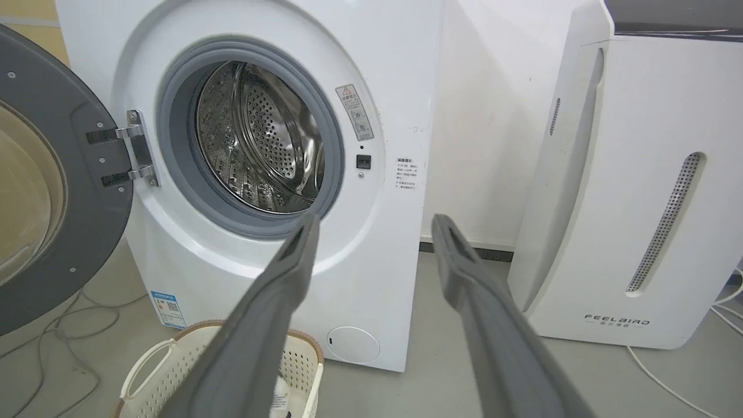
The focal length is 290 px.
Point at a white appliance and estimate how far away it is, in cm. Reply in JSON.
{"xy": [271, 92], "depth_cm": 79.6}
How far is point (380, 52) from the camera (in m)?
0.36
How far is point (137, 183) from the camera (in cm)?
52.5
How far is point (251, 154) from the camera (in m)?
0.87
